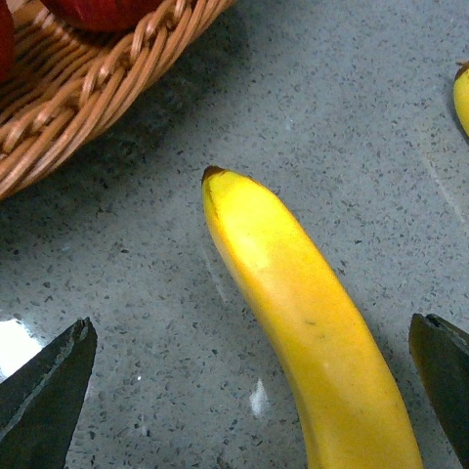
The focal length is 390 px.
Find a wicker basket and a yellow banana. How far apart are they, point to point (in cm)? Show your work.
Wicker basket: at (73, 82), depth ≈ 11.9 cm
Yellow banana: at (356, 424), depth ≈ 12.5 cm
Offset across the image ≈ 14.0 cm
Depth offset = 12.5 − 11.9 = 0.6 cm
Distance = √(offset across the image² + depth offset²) = √(14.0² + 0.6²) = 14.0 cm
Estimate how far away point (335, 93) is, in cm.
22.6
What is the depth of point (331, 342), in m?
0.131
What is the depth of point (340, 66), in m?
0.232
